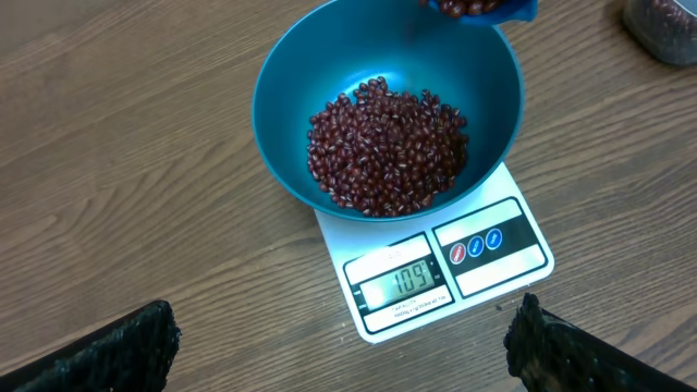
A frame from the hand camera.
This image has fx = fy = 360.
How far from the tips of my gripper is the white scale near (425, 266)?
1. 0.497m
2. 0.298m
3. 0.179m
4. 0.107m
3
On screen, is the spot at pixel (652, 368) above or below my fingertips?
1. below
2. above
1
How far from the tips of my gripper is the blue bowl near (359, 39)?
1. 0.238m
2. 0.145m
1
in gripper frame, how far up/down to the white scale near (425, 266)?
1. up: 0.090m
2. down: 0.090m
2
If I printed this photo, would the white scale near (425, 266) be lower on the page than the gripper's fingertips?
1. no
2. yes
1
